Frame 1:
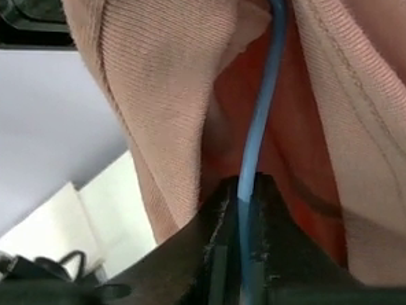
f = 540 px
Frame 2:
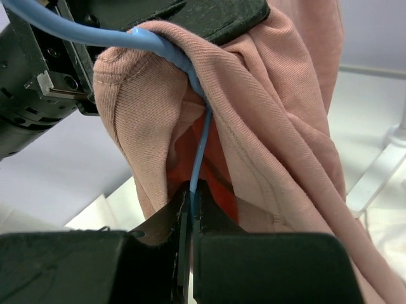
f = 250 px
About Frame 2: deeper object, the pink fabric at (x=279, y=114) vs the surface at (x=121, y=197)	The surface at (x=121, y=197)
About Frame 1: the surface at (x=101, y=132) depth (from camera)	31.0 in
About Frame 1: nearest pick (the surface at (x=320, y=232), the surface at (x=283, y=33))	The surface at (x=283, y=33)
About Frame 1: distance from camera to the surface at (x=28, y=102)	28.5 in
